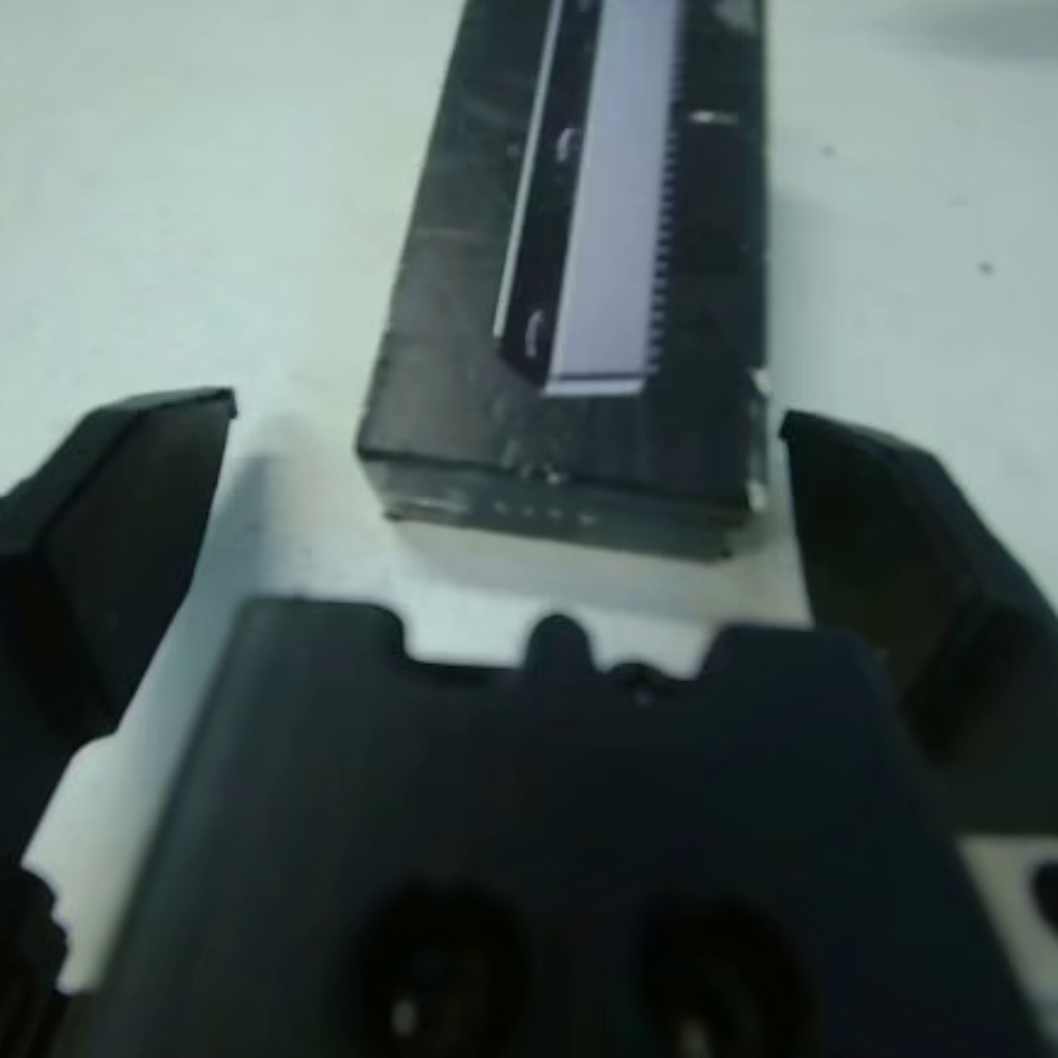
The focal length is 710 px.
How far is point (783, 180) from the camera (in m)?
0.18
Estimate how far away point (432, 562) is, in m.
0.12
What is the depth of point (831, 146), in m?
0.19
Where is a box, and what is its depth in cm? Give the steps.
Location: (570, 391)
Endpoints: (409, 229), (764, 254)
Size in the image = sqrt((764 - 409)**2 + (254 - 229)**2) = 356 px
Actual size ~ 5.7 cm
Distance from the camera = focal length * actual size / size in the image = 710 * 5.7 / 356 = 11.4 cm
